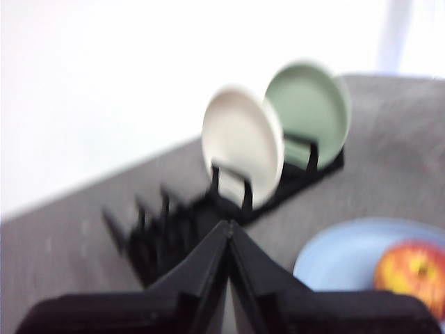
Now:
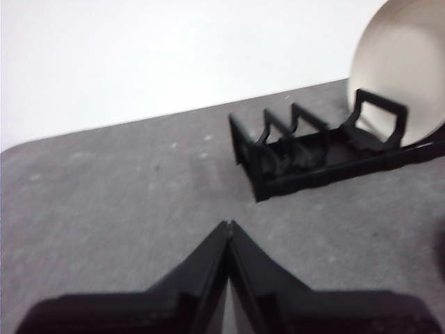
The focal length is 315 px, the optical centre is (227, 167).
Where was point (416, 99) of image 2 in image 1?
[254, 165]
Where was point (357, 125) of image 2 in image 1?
[219, 191]
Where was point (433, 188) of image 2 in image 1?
[280, 237]
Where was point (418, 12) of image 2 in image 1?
[239, 101]
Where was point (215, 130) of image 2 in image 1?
[91, 215]
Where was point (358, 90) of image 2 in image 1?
[212, 160]
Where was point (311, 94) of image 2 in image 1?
[178, 155]
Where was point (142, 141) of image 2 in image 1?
[10, 247]
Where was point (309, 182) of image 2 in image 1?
hidden
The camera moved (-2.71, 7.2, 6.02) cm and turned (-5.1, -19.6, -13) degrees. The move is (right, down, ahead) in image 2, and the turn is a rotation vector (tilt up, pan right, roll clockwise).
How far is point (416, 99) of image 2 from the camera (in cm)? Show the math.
Same point in image 1: (254, 165)
Lens distortion: small
With the camera's turn undone = (254, 165) rotated by (5.1, 19.6, 13) degrees = (373, 155)
Parallax in y = 155 − 99 = 56 px
Pixels from centre = 155 − 167 = -12 px
Depth = (focal length × move down − pixels from centre × move ahead) ÷ parallax = (315 × 7.2 − (-12) × 6.02) ÷ 56 = (2268 − (-72.24)) ÷ 56 = 2340.24 ÷ 56 = 41.8 cm
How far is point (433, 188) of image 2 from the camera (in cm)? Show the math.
Same point in image 1: (280, 237)
Lens distortion: small
With the camera's turn undone = (280, 237) rotated by (5.1, 19.6, 13) degrees = (383, 239)
Parallax in y = 239 − 188 = 51 px
Pixels from centre = 239 − 167 = 72 px
Depth = (focal length × move down − pixels from centre × move ahead) ÷ parallax = (315 × 7.2 − 72 × 6.02) ÷ 51 = (2268 − 433.44) ÷ 51 = 1834.56 ÷ 51 = 36.0 cm
